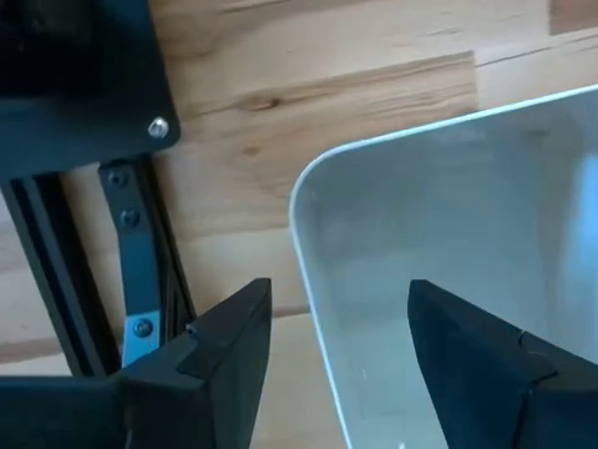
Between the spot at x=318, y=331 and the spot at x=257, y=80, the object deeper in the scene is the spot at x=318, y=331.
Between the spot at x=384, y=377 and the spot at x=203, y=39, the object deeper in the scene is the spot at x=384, y=377.
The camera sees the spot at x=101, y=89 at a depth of 20 cm.
